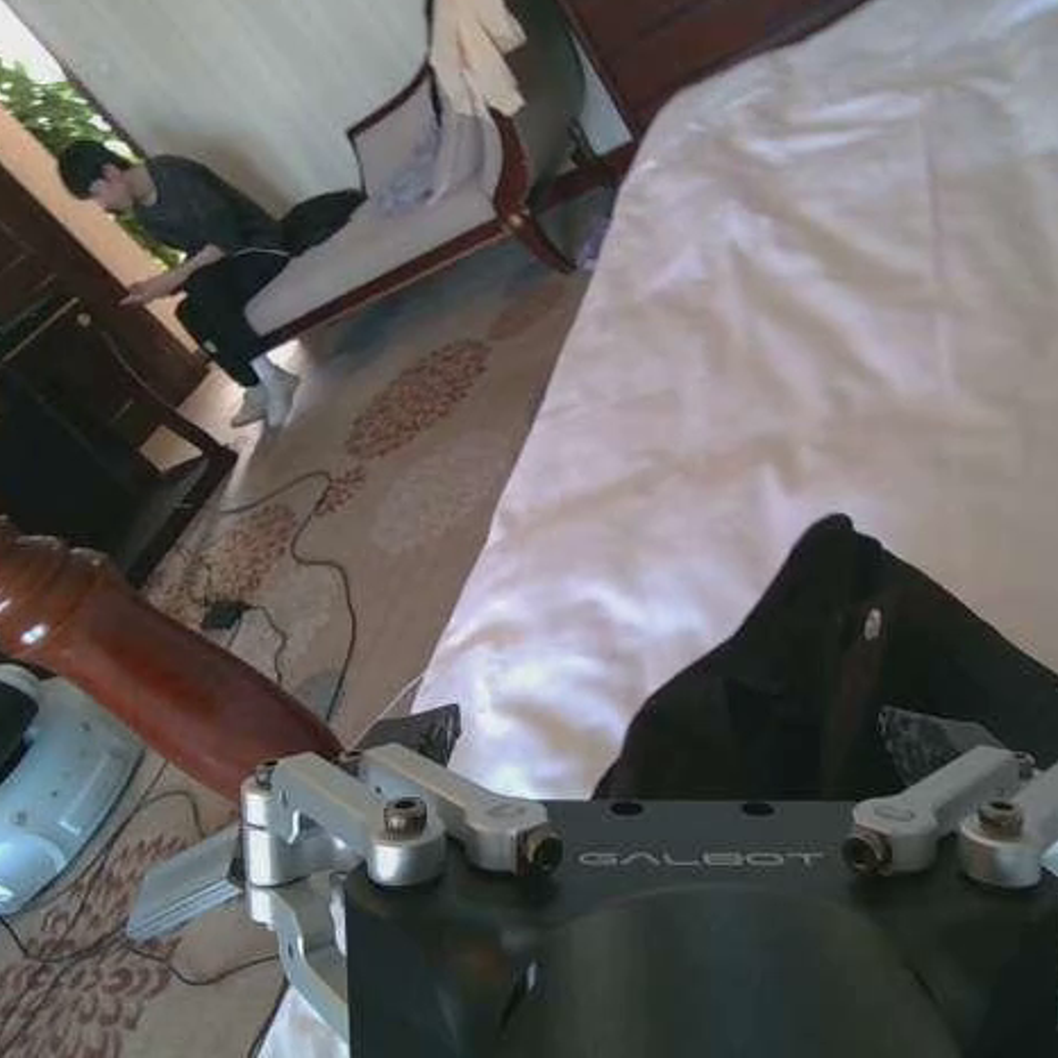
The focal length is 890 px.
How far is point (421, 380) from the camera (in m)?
3.03
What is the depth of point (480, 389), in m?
2.71
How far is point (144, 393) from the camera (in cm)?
329.0
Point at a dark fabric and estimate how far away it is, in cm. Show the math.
Location: (221, 287)
Endpoints: (214, 360), (240, 254)
Apparent size = √((240 - 214)² + (360 - 254)²) = 109 px
Actual size ≈ 42.9 cm
Distance = focal length × actual size / apparent size = 890 × 42.9 / 109 = 350.3 cm
